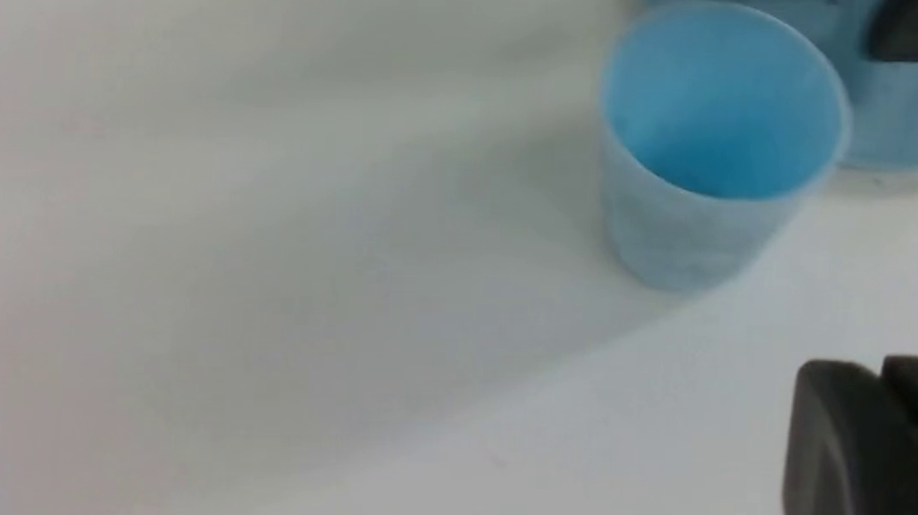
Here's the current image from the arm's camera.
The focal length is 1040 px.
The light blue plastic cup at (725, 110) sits 36.5 cm from the camera.
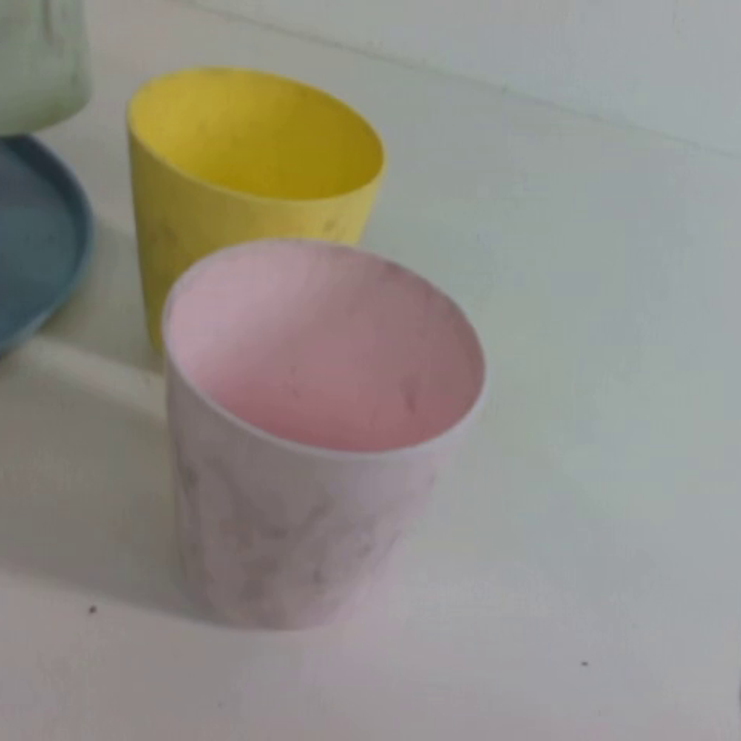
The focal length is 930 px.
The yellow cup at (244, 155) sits 30.8 cm from the camera.
